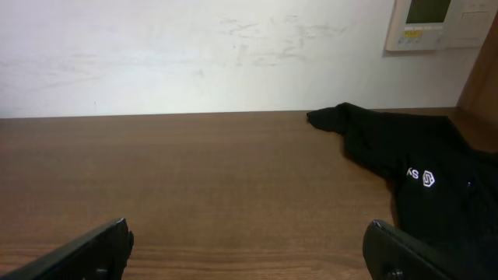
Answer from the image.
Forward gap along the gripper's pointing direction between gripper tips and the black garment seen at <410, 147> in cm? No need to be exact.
31cm

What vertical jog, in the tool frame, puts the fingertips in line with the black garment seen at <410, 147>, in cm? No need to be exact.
12cm down

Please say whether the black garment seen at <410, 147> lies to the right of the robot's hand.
Yes

